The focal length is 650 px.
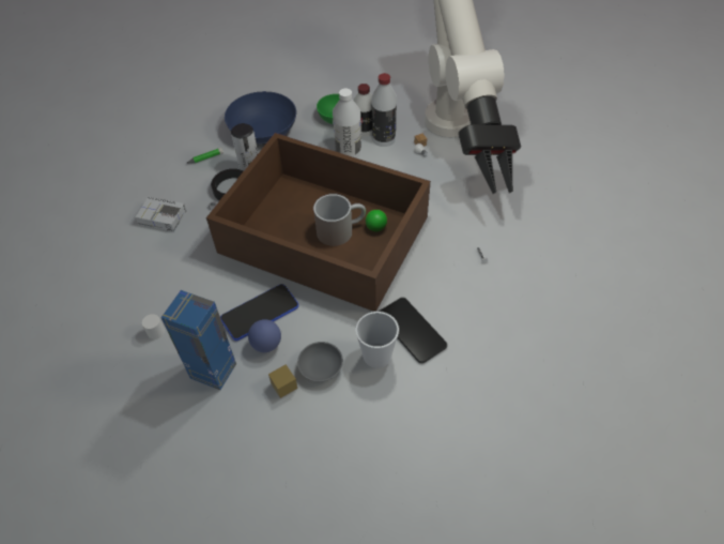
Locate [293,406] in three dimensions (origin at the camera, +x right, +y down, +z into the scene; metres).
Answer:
(-0.133, 0.260, 1.262)

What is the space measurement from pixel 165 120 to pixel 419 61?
751 millimetres

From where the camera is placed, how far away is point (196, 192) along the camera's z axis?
1.62m

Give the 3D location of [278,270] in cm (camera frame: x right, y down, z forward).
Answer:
(-18.4, -0.3, 143.9)

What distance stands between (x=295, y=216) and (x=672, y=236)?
882 mm

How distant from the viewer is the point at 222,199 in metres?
1.44

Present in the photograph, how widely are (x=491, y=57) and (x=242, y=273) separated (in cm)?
74.5

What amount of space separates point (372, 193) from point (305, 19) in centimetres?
83.0

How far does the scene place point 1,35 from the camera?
6.745ft

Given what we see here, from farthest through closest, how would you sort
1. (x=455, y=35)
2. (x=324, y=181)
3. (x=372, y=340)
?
(x=324, y=181) > (x=455, y=35) > (x=372, y=340)

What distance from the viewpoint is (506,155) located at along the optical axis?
147.8 cm

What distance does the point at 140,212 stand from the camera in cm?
154.7

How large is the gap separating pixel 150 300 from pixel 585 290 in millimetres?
949

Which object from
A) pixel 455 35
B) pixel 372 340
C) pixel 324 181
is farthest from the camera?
pixel 324 181

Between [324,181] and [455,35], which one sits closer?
[455,35]

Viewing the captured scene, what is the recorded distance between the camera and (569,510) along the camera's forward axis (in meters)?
1.13

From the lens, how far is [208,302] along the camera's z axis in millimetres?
1147

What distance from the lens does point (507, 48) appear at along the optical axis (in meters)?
1.97

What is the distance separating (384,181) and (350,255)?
190mm

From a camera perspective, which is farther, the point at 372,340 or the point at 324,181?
the point at 324,181

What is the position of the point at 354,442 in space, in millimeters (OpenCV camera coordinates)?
(-14, 319, 1214)

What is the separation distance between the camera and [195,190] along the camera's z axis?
162.8 centimetres
